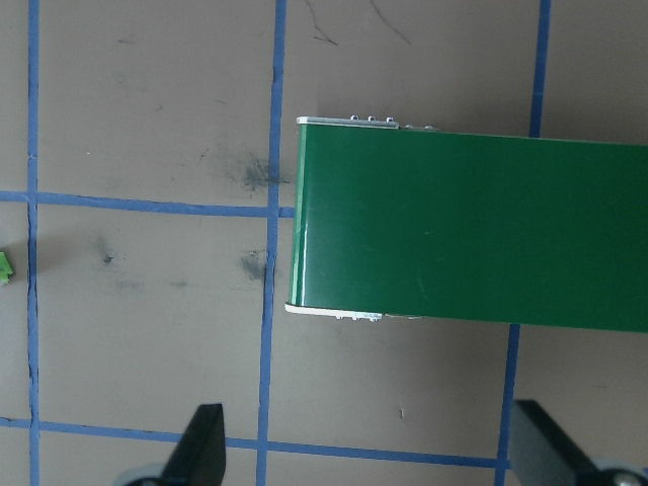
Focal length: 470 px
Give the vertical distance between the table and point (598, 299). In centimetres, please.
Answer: 7.1
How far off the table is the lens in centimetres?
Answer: 45.4
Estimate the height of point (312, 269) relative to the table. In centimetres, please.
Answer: 7.1
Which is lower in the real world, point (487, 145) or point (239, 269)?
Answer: point (239, 269)
